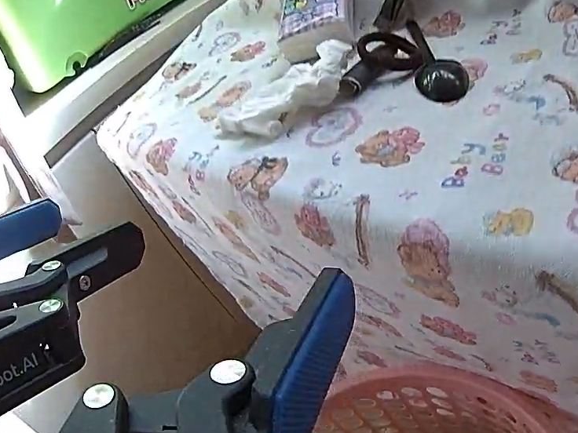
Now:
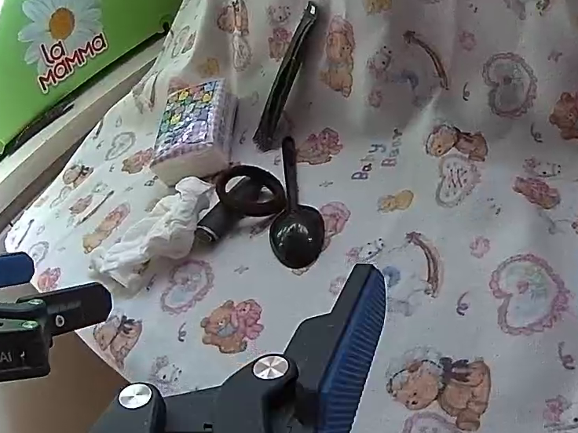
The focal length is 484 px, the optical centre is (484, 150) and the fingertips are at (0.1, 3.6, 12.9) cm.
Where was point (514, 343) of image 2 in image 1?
out of view
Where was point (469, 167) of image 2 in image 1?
out of view
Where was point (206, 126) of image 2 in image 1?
[335, 6]
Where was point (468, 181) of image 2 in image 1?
out of view
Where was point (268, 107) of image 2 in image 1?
out of view
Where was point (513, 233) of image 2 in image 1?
out of view
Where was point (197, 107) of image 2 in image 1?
out of view
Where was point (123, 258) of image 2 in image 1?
[264, 107]
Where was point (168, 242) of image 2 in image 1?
[315, 89]
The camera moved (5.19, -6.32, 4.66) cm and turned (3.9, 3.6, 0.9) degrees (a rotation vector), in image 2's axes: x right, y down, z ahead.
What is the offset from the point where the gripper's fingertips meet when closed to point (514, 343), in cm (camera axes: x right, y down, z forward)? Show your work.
Match in image 1: out of view, so can't triangulate
Depth ~ 16.6 cm
Right of the camera ~ 1.1 cm
Down from the camera ~ 7.1 cm
From the fingertips = (right, down, depth) - fingertips = (1.1, 7.1, 16.6) - (0.1, 3.6, 12.9) = (1.0, 3.5, 3.7) cm
Between the fingers? no
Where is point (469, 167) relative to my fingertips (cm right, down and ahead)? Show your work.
Match in image 1: out of view, so can't triangulate
Depth ~ 23.5 cm
Right of the camera = (x - centre x) * depth / focal length = (469 - 484) * 23.5 / 484 = -0.7 cm
Down from the camera = (y - centre y) * depth / focal length = (167 - 150) * 23.5 / 484 = 0.8 cm
From the fingertips = (right, down, depth) - fingertips = (-0.7, 0.8, 23.5) - (0.1, 3.6, 12.9) = (-0.8, -2.8, 10.6) cm
Between the fingers? no
